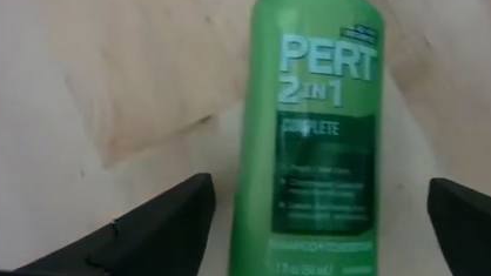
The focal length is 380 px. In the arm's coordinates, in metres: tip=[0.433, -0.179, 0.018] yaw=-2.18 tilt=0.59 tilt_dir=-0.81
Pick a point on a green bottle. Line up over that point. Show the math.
Green bottle: at (311, 112)
Spot straight below the gripper: (321, 192)
Offset right in the picture: about -0.009 m
Offset up in the picture: about 0.016 m
Picture right, in the arm's axes = (cos(yaw), sin(yaw)) = (cos(-2.18), sin(-2.18)) = (-0.572, -0.820)
Picture up, in the arm's axes = (-sin(yaw), cos(yaw)) = (0.820, -0.572)
Move = offset right * picture right + offset up * picture up = -0.009 * (-0.572, -0.820) + 0.016 * (0.820, -0.572) = (0.018, -0.002) m
Target = tip + move = (0.433, -0.179) + (0.018, -0.002) = (0.451, -0.181) m
Length of the move = sqrt(0.018^2 + (-0.002)^2) = 0.018 m
Lined up before the move (within 0.02 m)? 0.018 < 0.02, so yes
